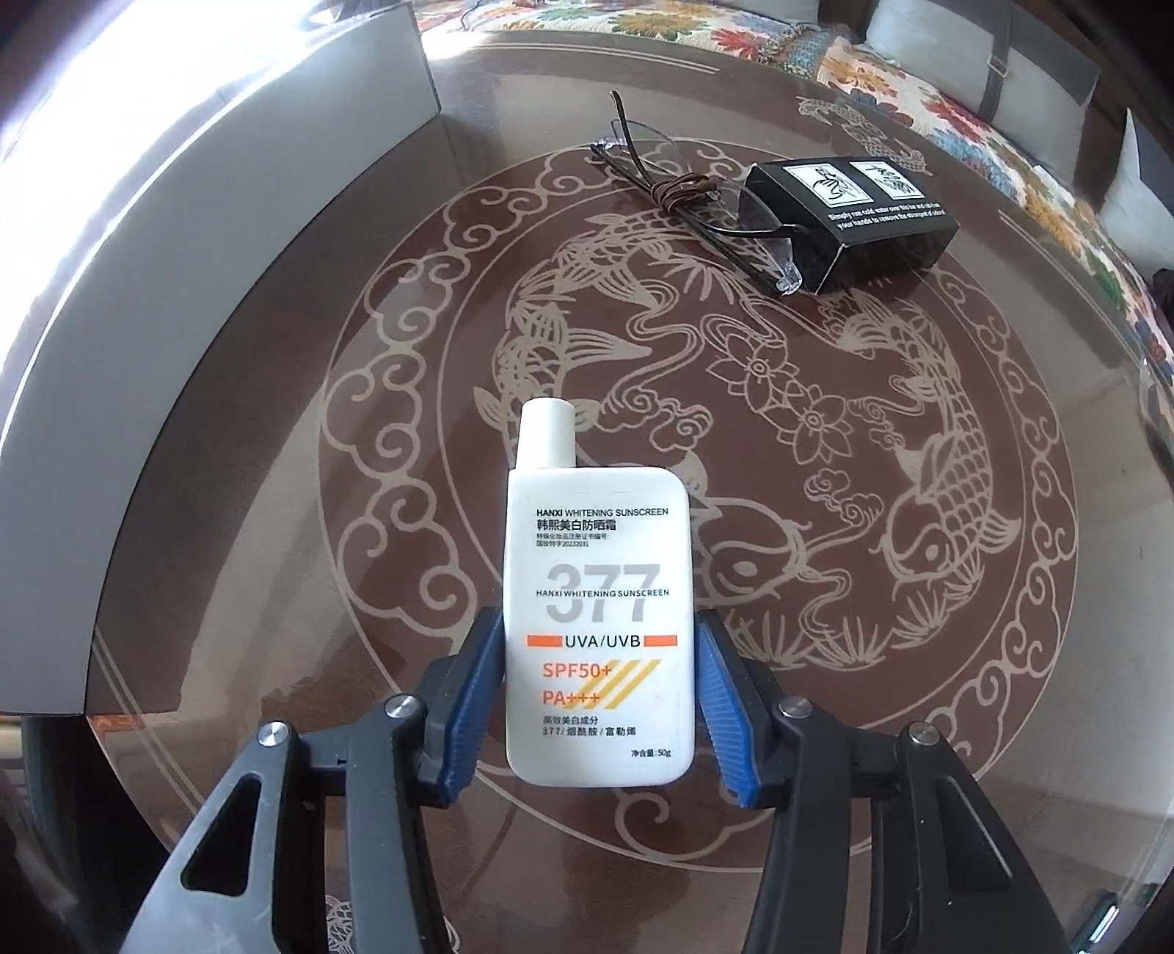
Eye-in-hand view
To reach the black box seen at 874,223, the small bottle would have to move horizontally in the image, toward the right.
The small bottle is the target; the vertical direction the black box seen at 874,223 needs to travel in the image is down.
